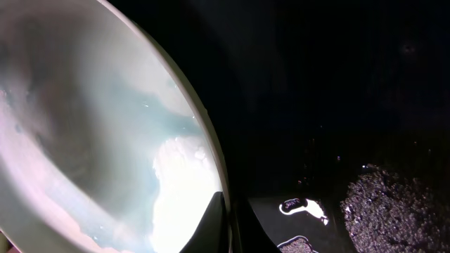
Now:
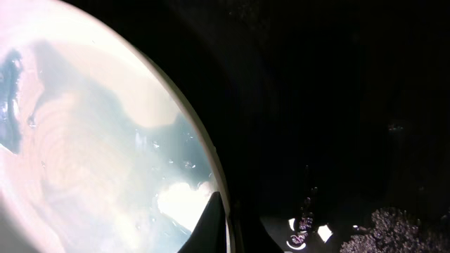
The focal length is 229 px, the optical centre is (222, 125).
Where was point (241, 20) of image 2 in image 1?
out of view
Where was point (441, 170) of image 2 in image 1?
out of view
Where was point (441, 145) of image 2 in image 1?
out of view
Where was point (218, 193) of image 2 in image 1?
on the gripper
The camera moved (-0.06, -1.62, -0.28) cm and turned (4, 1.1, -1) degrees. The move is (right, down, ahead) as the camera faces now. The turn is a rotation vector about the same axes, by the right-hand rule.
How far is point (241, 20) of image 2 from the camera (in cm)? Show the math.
In image 1: out of view, so can't triangulate
Depth ≈ 8.0 cm
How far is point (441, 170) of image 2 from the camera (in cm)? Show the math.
In image 1: out of view, so can't triangulate
Depth ≈ 7.2 cm
